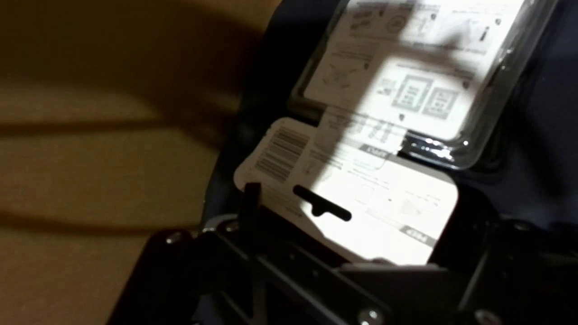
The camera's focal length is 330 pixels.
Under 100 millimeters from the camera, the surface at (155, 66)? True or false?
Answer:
false
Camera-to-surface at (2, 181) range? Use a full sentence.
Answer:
Looking through the camera, the surface at (2, 181) is about 145 millimeters away.
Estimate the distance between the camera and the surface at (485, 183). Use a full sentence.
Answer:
Judging by eye, the surface at (485, 183) is 150 millimeters from the camera.
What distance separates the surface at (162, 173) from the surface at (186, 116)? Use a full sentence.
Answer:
The distance separating the surface at (162, 173) and the surface at (186, 116) is roughly 39 millimeters.
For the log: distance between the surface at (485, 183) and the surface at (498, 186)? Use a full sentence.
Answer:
The estimated distance from the surface at (498, 186) to the surface at (485, 183) is 5 millimeters.
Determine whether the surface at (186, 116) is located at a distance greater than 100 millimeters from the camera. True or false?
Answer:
true
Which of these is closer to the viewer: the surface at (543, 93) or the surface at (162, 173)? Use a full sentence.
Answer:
Between the surface at (543, 93) and the surface at (162, 173), the one that comes first in depth is the surface at (543, 93).
